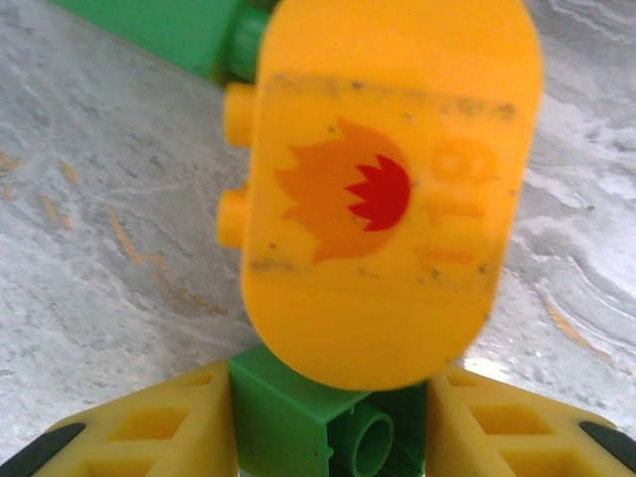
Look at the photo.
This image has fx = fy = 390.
Q: Which is at a greater distance from the camera, the surface at 616,251 or the green brick seen at 298,422?
A: surface at 616,251
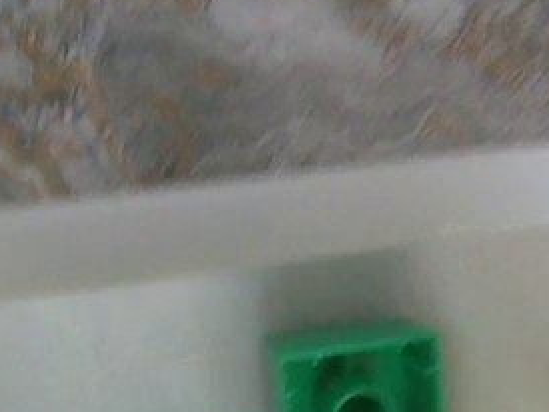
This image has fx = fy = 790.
Q: Which is at a greater distance from the camera, the surface at 506,197 or the surface at 358,357?
A: surface at 358,357
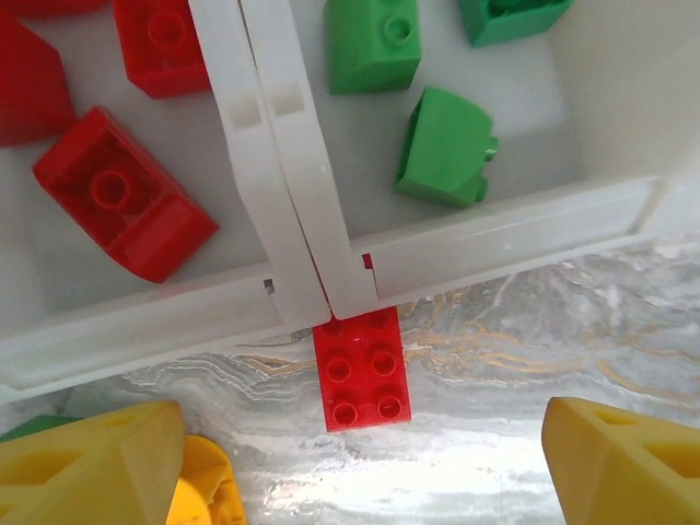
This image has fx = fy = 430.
Q: Which is at a greater distance from the camera, the surface at 545,389 or the surface at 95,357?
A: surface at 545,389
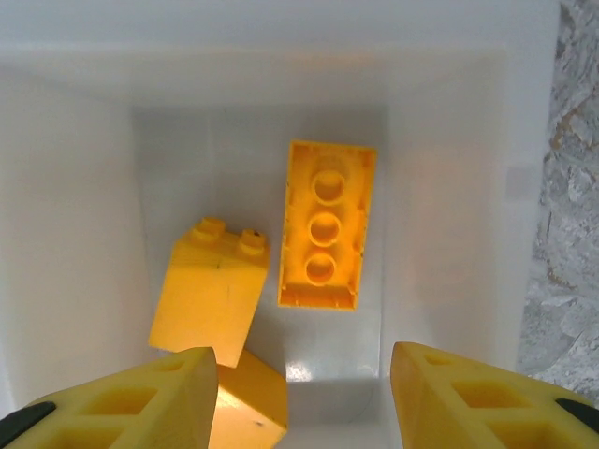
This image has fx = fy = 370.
Q: Which is at a greater distance from the camera, the surface at 487,66 or the taller brick seen at 208,299?
A: taller brick seen at 208,299
